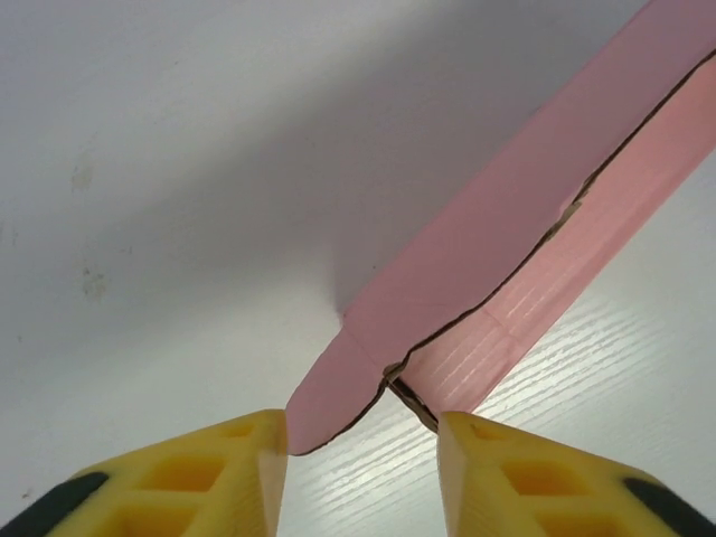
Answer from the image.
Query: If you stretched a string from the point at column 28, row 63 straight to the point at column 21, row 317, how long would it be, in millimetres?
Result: 125 mm.
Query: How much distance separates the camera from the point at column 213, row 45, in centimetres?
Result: 21.8 cm.
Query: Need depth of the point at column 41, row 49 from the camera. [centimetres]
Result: 21.4 cm.
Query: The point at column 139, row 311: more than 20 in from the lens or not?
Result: No.
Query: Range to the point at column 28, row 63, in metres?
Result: 0.214 m.
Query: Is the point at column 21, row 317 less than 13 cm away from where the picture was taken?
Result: No.
